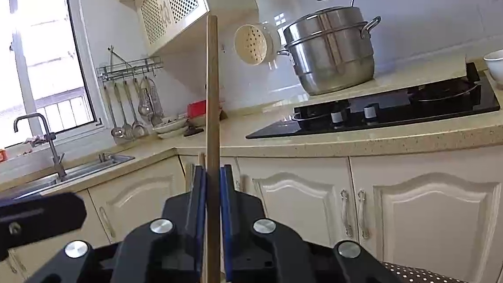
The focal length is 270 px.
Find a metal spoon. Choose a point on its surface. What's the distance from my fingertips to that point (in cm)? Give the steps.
Where the fingertips would meet: at (215, 179), depth ≈ 12.9 cm
Metal spoon: at (126, 125), depth ≈ 157.3 cm
Forward = object depth - fingertip depth = 157.3 - 12.9 = 144.4 cm
Right of the fingertips ≈ -51.8 cm
Down from the fingertips ≈ 9.0 cm
Straight-line distance = √(forward² + right² + down²) = √(144.4² + (-51.8)² + 9.0²) = 153.7 cm
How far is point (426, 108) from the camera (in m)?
0.482
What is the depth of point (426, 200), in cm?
38.3
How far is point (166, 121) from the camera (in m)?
1.667
